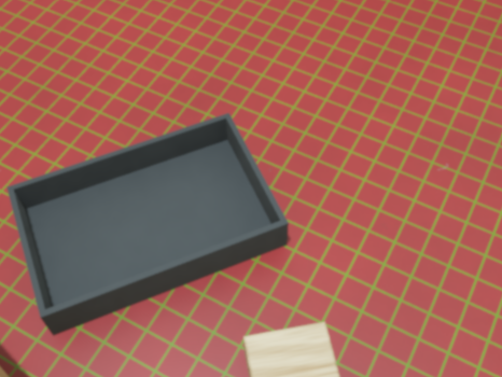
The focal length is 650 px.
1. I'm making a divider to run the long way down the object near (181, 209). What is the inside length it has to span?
119 mm.
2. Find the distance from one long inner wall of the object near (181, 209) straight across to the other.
73 mm.
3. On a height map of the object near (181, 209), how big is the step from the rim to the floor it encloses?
20 mm.
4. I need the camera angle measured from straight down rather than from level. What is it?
34 degrees.
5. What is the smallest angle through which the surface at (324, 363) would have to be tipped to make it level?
0 degrees.
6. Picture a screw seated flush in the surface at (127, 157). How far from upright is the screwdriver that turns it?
89 degrees.
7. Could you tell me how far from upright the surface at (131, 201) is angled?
90 degrees.
